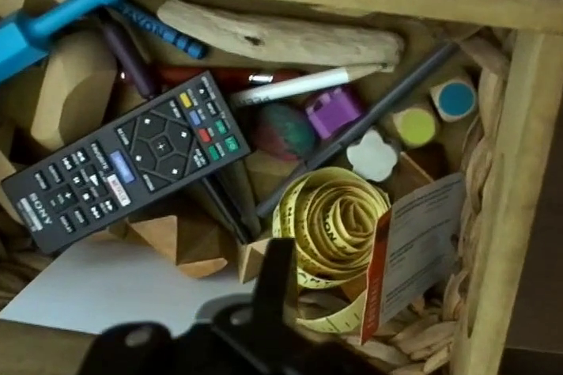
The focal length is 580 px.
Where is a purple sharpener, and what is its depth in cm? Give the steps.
Position in the image: (333, 108)
Opposite edges: (311, 123), (355, 95)
Apparent span = √((355 - 311)² + (123 - 95)²) = 52 px
Actual span ≈ 2.6 cm
Distance from the camera = focal length · actual span / apparent span = 580 · 2.6 / 52 = 29.0 cm
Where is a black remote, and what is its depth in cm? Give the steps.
Position in the image: (168, 144)
Opposite edges: (104, 126), (146, 204)
Apparent span = √((146 - 104)² + (204 - 126)²) = 89 px
Actual span ≈ 4.5 cm
Distance from the camera = focal length · actual span / apparent span = 580 · 4.5 / 89 = 29.3 cm
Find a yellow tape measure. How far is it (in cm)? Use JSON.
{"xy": [330, 210], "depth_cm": 29.5}
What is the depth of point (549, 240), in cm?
31.5
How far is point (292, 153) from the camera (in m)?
0.302
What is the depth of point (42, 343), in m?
0.283
